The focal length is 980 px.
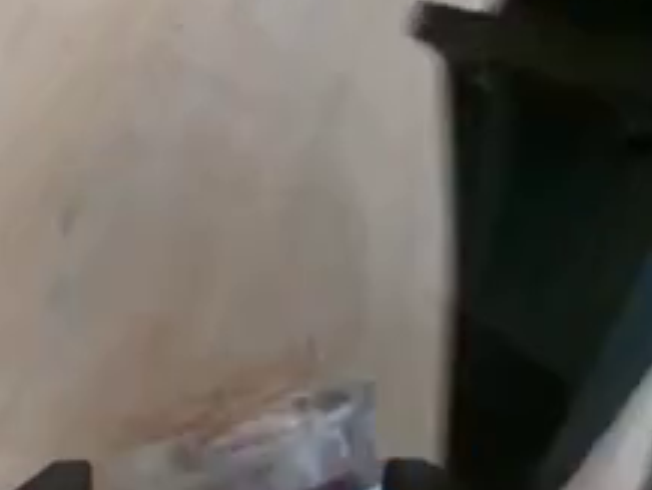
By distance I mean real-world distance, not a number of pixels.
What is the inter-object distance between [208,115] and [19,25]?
0.038 metres

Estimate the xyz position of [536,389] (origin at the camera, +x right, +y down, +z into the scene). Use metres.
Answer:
(0.028, 0.020, 0.141)

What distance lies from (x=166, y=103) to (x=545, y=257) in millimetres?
71

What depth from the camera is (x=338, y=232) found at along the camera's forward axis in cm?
19.0

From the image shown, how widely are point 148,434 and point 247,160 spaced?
56 mm

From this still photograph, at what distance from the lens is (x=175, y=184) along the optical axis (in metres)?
0.169

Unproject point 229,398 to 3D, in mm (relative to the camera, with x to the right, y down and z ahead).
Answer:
(-16, 26, 161)

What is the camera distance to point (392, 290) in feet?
0.638

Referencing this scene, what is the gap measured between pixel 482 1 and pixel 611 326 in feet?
0.429

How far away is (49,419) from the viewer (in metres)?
0.139

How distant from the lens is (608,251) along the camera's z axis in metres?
0.135

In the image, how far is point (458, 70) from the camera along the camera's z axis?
0.153 meters

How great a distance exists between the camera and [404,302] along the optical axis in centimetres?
19.6

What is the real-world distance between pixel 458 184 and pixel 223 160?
4.5 centimetres

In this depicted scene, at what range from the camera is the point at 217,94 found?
0.595 feet

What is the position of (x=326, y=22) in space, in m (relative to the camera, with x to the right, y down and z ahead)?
(-0.001, -0.045, 0.207)

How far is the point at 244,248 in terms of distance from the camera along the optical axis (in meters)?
0.174

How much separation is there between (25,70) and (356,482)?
85 mm

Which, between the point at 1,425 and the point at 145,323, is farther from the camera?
the point at 145,323
